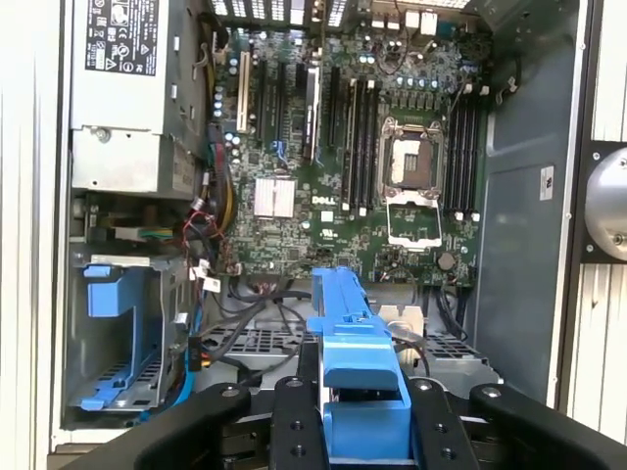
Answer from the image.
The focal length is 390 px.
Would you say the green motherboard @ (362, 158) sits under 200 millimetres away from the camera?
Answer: no
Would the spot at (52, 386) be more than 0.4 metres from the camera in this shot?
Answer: no
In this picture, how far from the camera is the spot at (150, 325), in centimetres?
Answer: About 39.7 centimetres.
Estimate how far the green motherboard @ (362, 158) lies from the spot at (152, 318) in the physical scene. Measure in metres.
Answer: I'd say 0.291 metres.
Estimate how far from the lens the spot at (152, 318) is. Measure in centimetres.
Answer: Maybe 40.0 centimetres.
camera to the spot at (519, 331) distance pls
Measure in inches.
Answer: Looks like 15.0 inches.
